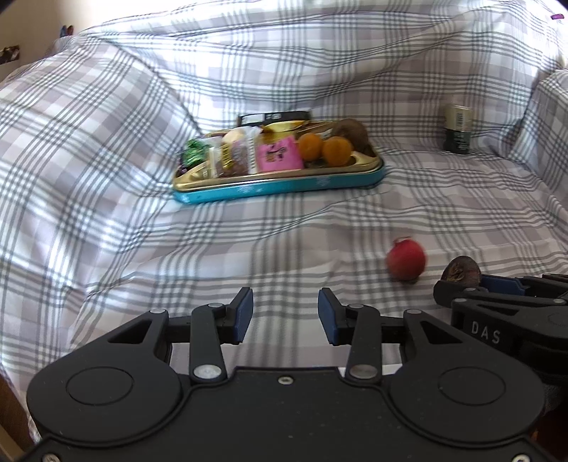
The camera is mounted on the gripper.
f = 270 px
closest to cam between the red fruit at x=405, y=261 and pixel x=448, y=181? red fruit at x=405, y=261
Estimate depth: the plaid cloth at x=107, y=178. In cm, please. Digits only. 29.7
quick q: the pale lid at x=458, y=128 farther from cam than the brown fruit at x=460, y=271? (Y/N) Y
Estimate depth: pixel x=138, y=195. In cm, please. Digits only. 33.7
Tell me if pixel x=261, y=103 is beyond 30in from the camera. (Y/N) N
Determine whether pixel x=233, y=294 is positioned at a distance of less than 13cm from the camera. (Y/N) N
